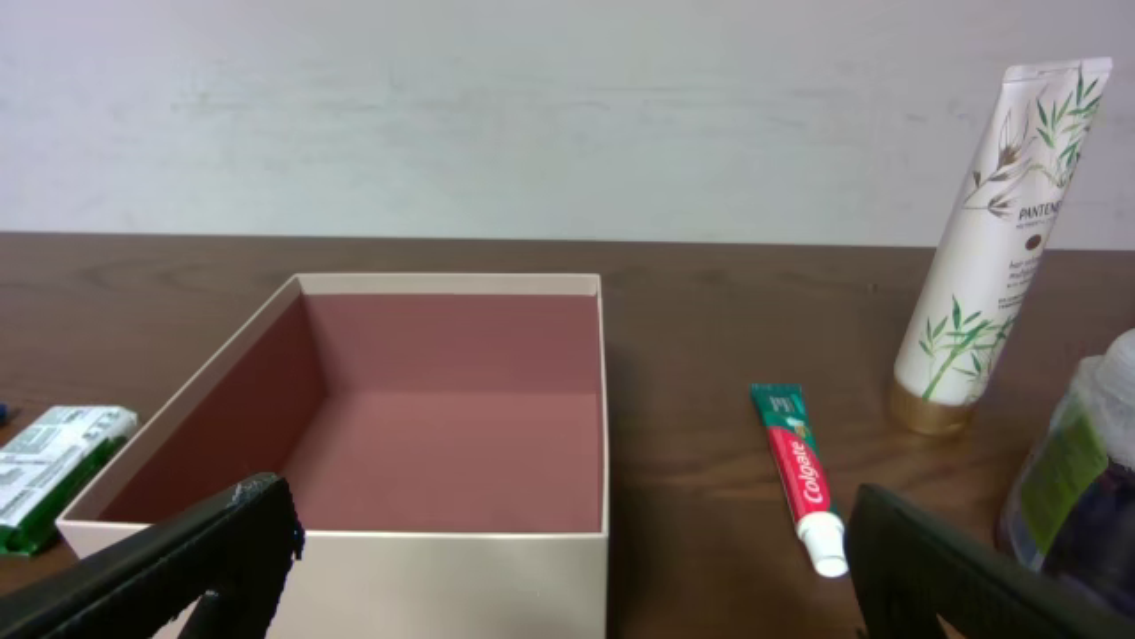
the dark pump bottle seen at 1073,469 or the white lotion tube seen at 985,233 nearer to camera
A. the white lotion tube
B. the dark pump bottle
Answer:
B
